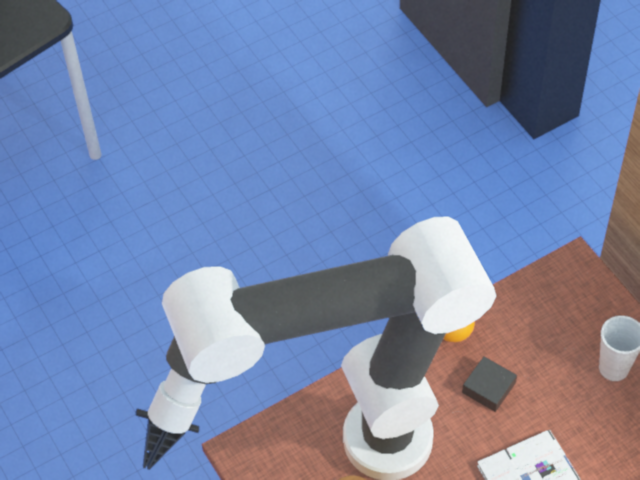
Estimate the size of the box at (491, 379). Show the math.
Actual size ≈ 6.9 cm
Edges: (478, 402), (500, 365)
Apparent size = √((500 − 478)² + (402 − 365)²) = 43 px
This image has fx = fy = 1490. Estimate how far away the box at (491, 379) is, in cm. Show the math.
Distance from the camera = focal length × actual size ÷ apparent size = 1490 × 6.9 ÷ 43 = 239.1 cm
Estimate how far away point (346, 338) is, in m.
3.21
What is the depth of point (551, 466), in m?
2.29
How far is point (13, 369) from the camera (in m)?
3.19
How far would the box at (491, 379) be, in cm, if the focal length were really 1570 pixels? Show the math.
Distance from the camera = focal length × actual size ÷ apparent size = 1570 × 6.9 ÷ 43 = 251.9 cm
